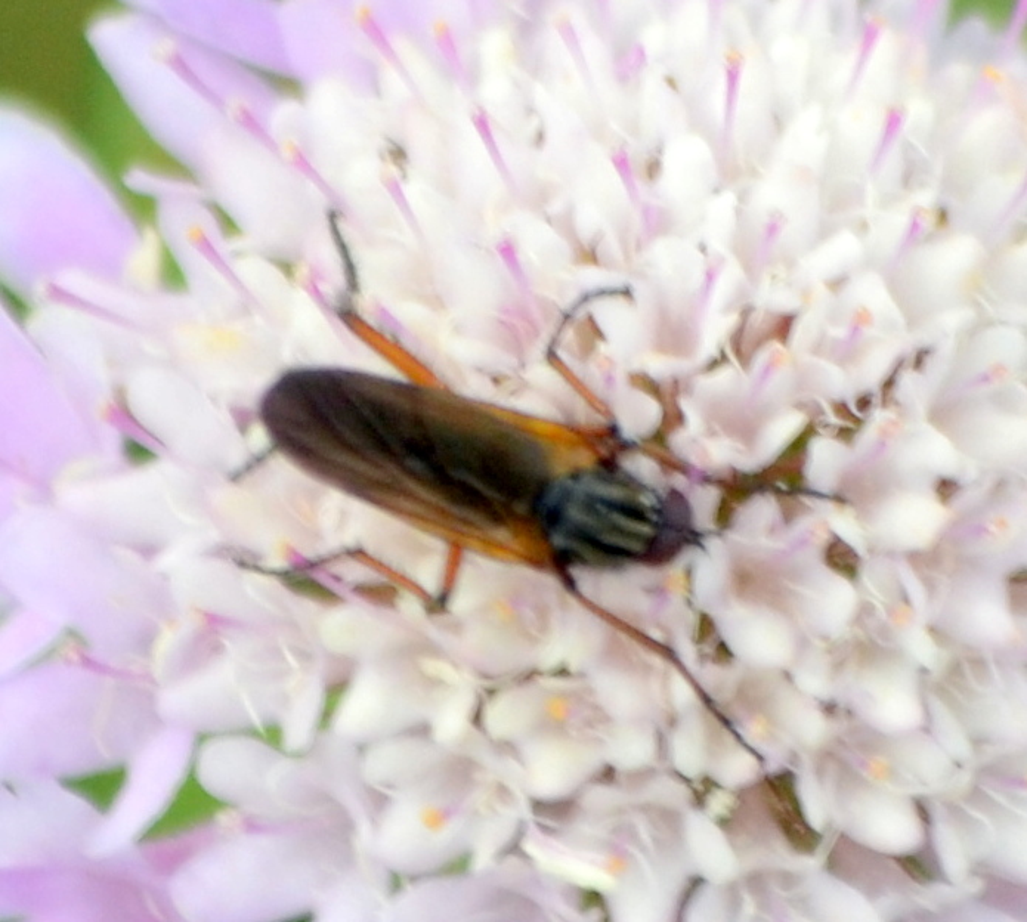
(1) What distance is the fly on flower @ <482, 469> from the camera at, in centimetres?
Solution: About 5.4 centimetres.
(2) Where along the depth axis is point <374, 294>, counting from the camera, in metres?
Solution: About 0.057 metres.
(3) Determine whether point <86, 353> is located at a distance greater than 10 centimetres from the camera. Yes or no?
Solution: No.
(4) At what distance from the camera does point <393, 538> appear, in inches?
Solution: About 2.2 inches.
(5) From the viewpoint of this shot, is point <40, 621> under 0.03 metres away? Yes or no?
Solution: No.
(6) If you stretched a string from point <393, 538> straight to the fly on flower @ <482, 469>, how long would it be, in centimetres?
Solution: About 0.3 centimetres.
